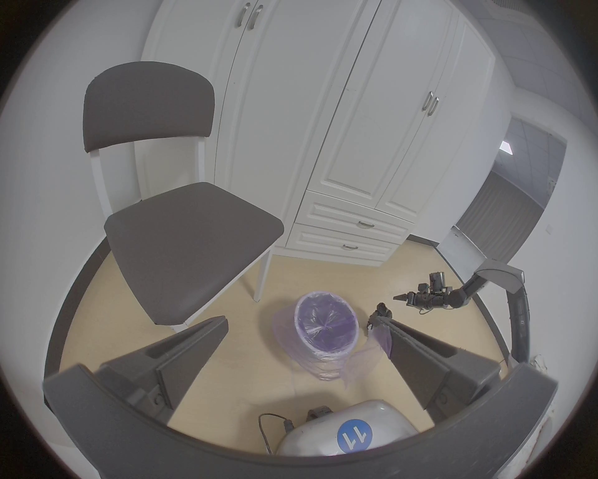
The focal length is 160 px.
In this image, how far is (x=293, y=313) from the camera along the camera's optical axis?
476mm

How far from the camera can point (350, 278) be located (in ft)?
3.32

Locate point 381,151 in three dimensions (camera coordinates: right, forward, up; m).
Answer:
(0.371, 0.617, 0.398)

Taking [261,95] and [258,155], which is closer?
[261,95]

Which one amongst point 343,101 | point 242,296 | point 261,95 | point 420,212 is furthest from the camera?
point 420,212

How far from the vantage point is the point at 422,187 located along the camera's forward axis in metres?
0.76

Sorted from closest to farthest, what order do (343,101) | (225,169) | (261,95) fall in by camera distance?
(261,95) → (343,101) → (225,169)

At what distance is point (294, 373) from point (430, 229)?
7.621 feet

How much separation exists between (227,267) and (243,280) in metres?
0.52

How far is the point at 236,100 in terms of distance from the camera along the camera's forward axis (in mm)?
432

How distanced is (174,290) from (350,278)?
0.98m

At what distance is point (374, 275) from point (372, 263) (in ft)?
0.29

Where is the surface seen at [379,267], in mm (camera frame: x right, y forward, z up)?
(649, 1211, -215)

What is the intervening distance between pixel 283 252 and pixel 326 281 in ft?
1.01

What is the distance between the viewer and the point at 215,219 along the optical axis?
0.38 metres

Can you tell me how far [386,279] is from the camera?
1.12 metres

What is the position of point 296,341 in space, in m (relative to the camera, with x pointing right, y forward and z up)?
(-0.007, 0.428, -0.297)

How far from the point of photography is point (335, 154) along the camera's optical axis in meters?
0.61

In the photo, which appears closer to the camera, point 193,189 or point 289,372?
point 193,189

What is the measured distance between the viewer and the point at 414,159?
0.65 meters

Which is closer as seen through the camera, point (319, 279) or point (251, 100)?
point (251, 100)

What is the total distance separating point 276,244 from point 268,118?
625 mm

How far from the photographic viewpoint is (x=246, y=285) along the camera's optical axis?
75.2cm
